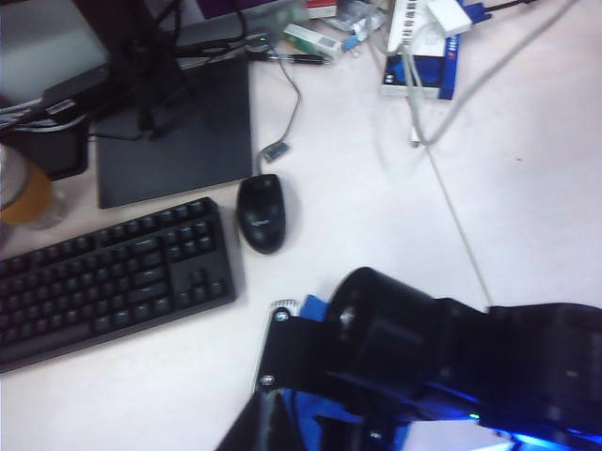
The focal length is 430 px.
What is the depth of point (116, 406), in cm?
49.2
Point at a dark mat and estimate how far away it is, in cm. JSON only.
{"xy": [178, 132], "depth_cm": 62.6}
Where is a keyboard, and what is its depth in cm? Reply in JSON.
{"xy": [103, 283], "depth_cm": 51.9}
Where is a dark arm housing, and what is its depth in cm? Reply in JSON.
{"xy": [441, 357], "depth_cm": 20.4}
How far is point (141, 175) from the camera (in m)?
0.606
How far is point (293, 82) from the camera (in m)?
0.643
